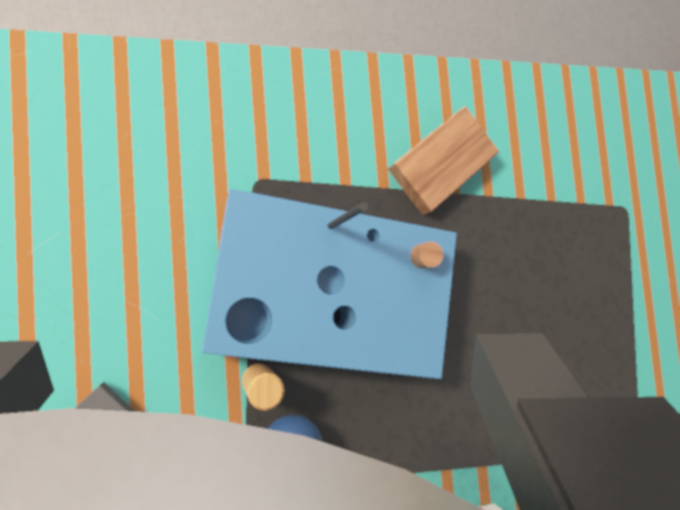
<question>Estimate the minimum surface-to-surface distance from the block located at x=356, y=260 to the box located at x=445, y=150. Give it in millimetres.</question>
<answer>17 mm</answer>
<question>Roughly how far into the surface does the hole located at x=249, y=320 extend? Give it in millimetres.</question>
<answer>27 mm</answer>
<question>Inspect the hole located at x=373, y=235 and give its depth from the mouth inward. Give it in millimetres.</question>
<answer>11 mm</answer>
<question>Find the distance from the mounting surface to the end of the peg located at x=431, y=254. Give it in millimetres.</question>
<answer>15 mm</answer>
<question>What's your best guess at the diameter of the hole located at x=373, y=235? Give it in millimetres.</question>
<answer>9 mm</answer>
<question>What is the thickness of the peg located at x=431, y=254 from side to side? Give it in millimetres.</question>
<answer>17 mm</answer>
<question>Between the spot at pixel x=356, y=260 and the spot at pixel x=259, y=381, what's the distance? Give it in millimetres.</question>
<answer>99 mm</answer>
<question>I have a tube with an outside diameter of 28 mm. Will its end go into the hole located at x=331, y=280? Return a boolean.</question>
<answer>false</answer>
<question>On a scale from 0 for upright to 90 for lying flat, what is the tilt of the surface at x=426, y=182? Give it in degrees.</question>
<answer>90°</answer>
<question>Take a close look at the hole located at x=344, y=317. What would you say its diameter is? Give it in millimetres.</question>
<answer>16 mm</answer>
